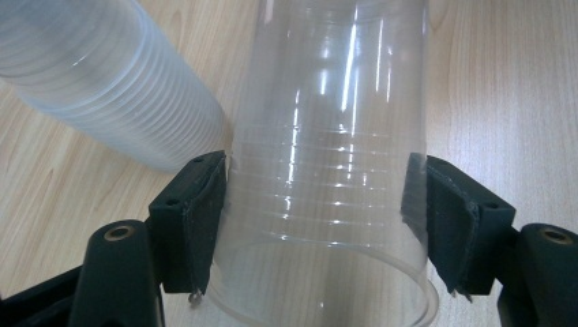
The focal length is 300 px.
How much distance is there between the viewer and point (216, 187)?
9.2 cm

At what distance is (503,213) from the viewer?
66 mm

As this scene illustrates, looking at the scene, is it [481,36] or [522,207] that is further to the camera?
[481,36]

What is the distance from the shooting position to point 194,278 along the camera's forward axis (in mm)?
74

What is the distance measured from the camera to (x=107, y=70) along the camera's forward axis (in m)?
0.128

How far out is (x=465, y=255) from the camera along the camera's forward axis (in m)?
0.072

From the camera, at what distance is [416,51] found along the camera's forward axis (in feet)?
0.672

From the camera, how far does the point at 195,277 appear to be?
75mm

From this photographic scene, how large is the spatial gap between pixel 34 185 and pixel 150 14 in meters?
0.184

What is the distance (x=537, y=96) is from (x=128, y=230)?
229 mm

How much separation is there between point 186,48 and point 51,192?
161 mm

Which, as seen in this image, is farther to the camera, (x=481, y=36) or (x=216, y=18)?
(x=216, y=18)

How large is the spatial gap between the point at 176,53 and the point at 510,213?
17.1 cm

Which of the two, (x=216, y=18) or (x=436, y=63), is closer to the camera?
(x=436, y=63)

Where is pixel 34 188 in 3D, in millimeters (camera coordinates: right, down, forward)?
(-207, 20, 239)

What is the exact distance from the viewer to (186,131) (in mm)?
181

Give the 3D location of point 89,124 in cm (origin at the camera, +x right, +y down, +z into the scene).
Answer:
(-9.7, -1.9, 14.3)

